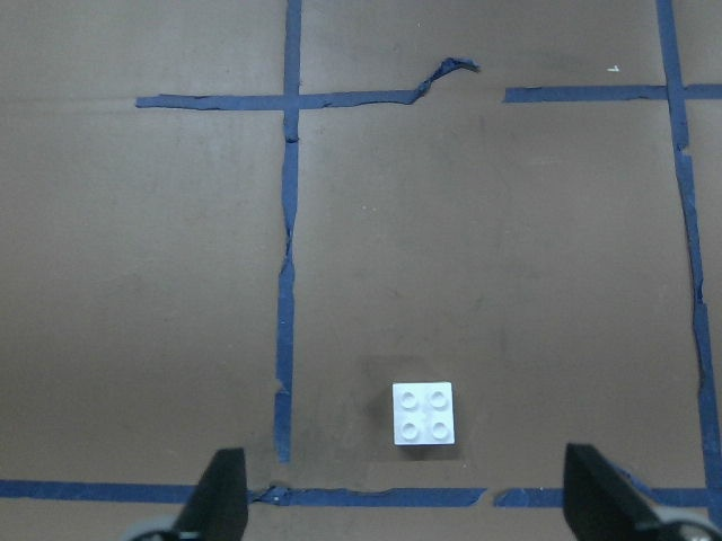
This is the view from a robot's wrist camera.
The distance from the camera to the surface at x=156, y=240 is 12.8 inches.
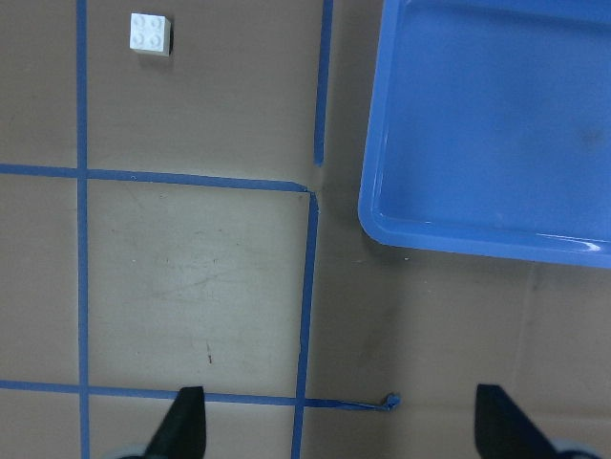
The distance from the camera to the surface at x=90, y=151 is 17.9 inches.
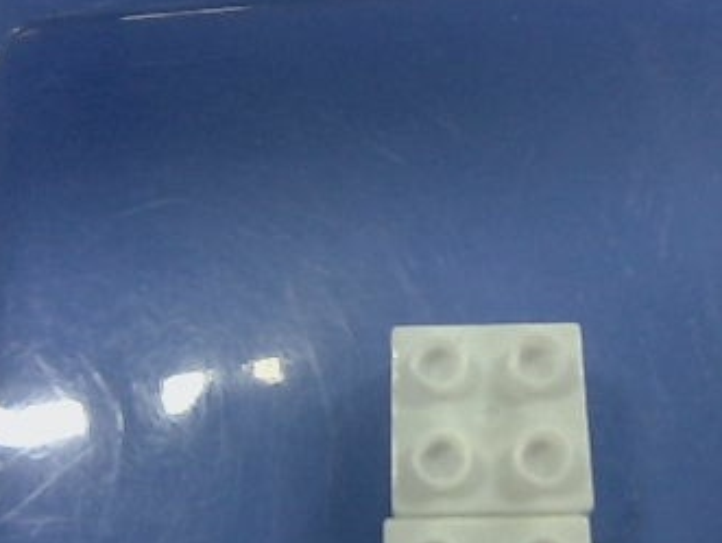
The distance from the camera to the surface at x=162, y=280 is 7.9 inches.
